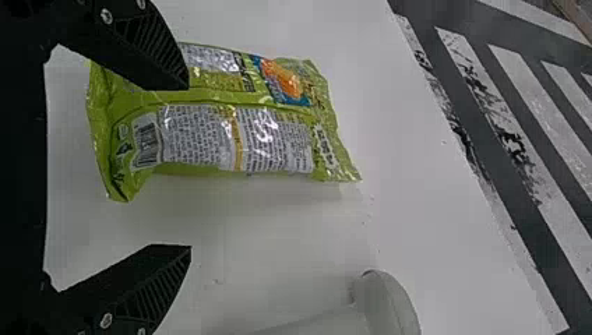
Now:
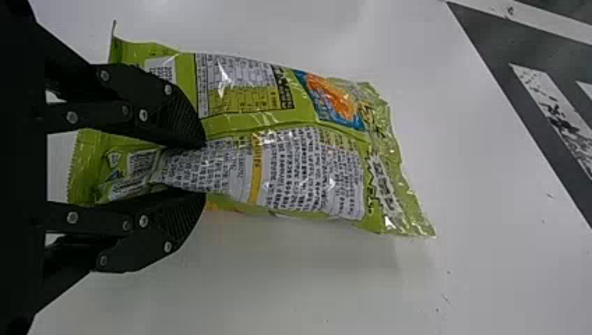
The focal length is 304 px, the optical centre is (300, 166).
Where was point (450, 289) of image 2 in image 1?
[372, 210]
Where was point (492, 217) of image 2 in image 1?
[403, 159]
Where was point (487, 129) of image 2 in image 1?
[403, 92]
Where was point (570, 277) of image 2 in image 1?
[452, 197]
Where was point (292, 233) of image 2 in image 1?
[259, 179]
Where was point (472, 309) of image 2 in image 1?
[387, 222]
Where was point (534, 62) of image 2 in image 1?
[455, 25]
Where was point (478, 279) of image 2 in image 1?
[391, 203]
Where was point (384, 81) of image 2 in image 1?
[322, 54]
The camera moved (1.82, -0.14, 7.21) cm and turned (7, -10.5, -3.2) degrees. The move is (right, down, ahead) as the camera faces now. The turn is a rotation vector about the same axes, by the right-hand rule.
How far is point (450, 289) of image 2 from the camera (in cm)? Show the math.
Match in image 1: (372, 210)
Lens distortion: small
Corrected for the turn = (372, 210) rotated by (-7, 10.5, 3.2) degrees = (433, 259)
Disparity in y = 259 − 289 = -30 px
Pixels from centre = 259 − 166 = 93 px
Depth = (focal length × move down − pixels from centre × move ahead) / disparity = (304 × (-0.14) − 93 × 7.21) / (-30) = (-42.56 − 670.53) / (-30) = -713.09 / (-30) = 23.8 cm
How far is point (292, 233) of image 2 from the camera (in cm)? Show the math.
Match in image 1: (259, 179)
Lens distortion: small
Corrected for the turn = (259, 179) rotated by (-7, 10.5, 3.2) degrees = (313, 216)
Disparity in x = 313 − 292 = 21 px
Pixels from centre = 313 − 300 = 13 px
Depth = (focal length × move right − pixels from centre × move ahead) / disparity = (304 × 1.82 − 13 × 7.21) / 21 = (553.28 − 93.73) / 21 = 459.55 / 21 = 21.9 cm
